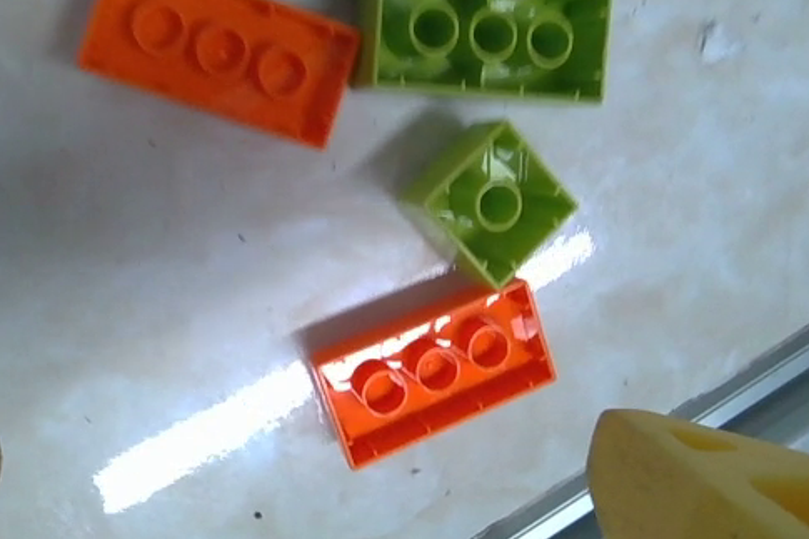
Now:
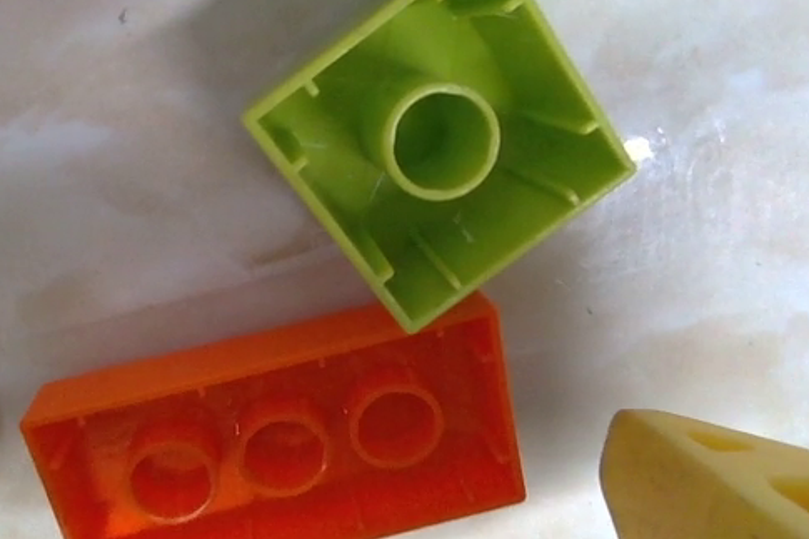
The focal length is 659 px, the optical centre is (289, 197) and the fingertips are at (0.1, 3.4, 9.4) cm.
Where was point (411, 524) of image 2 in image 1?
[503, 400]
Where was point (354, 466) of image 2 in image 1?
[469, 378]
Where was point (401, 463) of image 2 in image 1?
[494, 368]
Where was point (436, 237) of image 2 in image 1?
[498, 249]
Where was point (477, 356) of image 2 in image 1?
[522, 307]
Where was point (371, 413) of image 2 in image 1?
[476, 343]
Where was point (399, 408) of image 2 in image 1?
[490, 339]
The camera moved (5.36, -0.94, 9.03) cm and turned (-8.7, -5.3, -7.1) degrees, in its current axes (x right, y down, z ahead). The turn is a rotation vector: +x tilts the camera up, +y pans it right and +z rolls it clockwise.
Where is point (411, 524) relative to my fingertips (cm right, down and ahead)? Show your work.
Same point in image 1: (503, 400)
Lens distortion: small
Without the rotation = (503, 400) rotated by (8.7, 5.3, 7.1) degrees = (542, 328)
Disparity in y = 328 - 524 = -196 px
Pixels from centre = 328 - 197 = 131 px
Depth = (focal length · move down - pixels from centre · move ahead) / disparity = (659 · (-0.94) - 131 · 9.03) / (-196) = (-619.46 - 1182.93) / (-196) = -1802.39 / (-196) = 9.2 cm
Right of the camera = (x - centre x) · depth / focal length = (411 - 289) · 9.2 / 659 = 1.7 cm
Down from the camera = (y - centre y) · depth / focal length = (524 - 197) · 9.2 / 659 = 4.6 cm
From the fingertips = (right, down, depth) - fingertips = (1.7, 4.6, 9.2) - (0.1, 3.4, 9.4) = (1.6, 1.2, -0.2) cm
Between the fingers? yes
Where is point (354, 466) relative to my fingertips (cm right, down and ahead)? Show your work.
Same point in image 1: (469, 378)
Lens distortion: small
Without the rotation = (469, 378) rotated by (8.7, 5.3, 7.1) degrees = (511, 302)
Disparity in y = 302 - 466 = -164 px
Pixels from centre = 302 - 197 = 105 px
Depth = (focal length · move down - pixels from centre · move ahead) / disparity = (659 · (-0.94) - 105 · 9.03) / (-164) = (-619.46 - 948.15) / (-164) = -1567.61 / (-164) = 9.6 cm
Right of the camera = (x - centre x) · depth / focal length = (354 - 289) · 9.6 / 659 = 0.9 cm
Down from the camera = (y - centre y) · depth / focal length = (466 - 197) · 9.6 / 659 = 3.9 cm
From the fingertips = (right, down, depth) - fingertips = (0.9, 3.9, 9.6) - (0.1, 3.4, 9.4) = (0.8, 0.5, 0.2) cm
Between the fingers? yes
